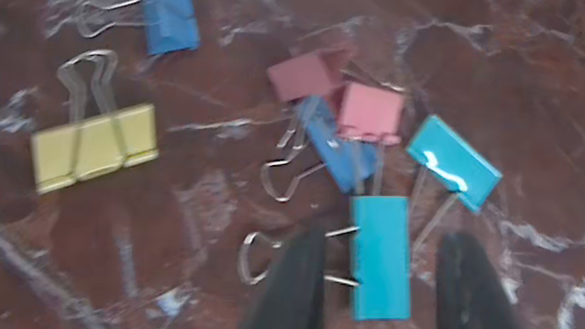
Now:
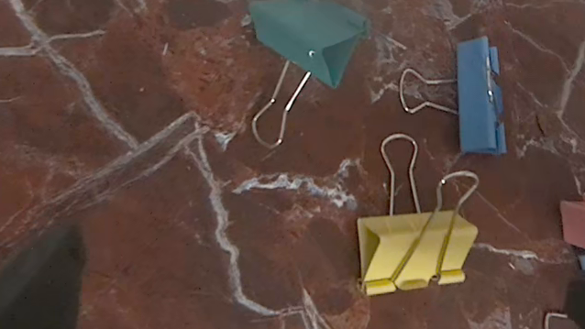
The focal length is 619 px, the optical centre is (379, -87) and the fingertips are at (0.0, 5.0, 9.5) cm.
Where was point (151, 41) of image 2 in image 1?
out of view
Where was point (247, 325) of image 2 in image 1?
out of view
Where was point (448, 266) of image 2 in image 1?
[135, 149]
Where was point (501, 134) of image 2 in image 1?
[190, 29]
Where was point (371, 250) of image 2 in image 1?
[41, 156]
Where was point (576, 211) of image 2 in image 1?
[279, 70]
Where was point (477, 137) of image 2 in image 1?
[156, 34]
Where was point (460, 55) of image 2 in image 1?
out of view
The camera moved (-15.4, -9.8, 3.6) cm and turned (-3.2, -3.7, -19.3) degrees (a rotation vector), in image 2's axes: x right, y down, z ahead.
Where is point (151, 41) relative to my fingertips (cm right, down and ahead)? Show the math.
Match in image 1: out of view, so can't triangulate
Estimated depth ≈ 25.4 cm
Right of the camera ≈ -9.4 cm
Down from the camera ≈ 4.9 cm
From the fingertips = (right, down, depth) - fingertips = (-9.4, 4.9, 25.4) - (0.0, 5.0, 9.5) = (-9.4, -0.1, 15.9) cm
Between the fingers? no
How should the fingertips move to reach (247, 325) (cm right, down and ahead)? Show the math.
Match in image 1: out of view, so can't triangulate
Estimated depth ≈ 23.4 cm
Right of the camera ≈ -5.0 cm
Down from the camera ≈ 14.6 cm
From the fingertips = (right, down, depth) - fingertips = (-5.0, 14.6, 23.4) - (0.0, 5.0, 9.5) = (-5.0, 9.6, 13.9) cm
Between the fingers? no
